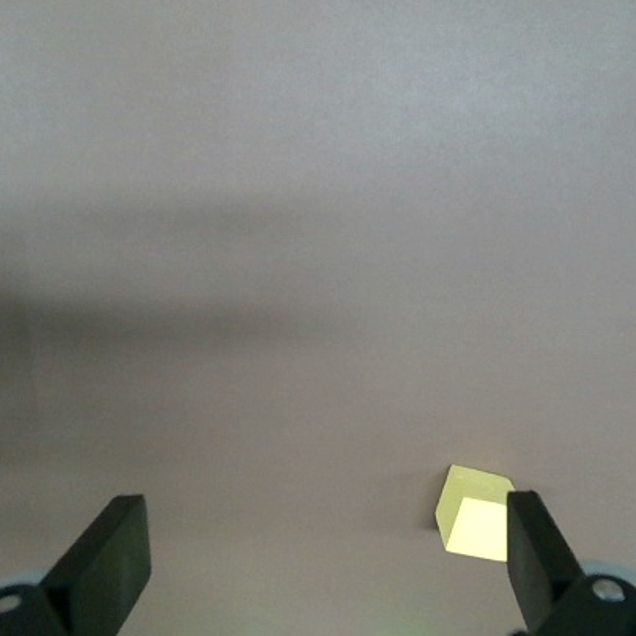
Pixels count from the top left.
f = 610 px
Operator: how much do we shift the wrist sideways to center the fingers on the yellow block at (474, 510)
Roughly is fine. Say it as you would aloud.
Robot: one hundred twelve millimetres right
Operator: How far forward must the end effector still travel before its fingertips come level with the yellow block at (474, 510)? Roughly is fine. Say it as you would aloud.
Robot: three hundred seventy-eight millimetres
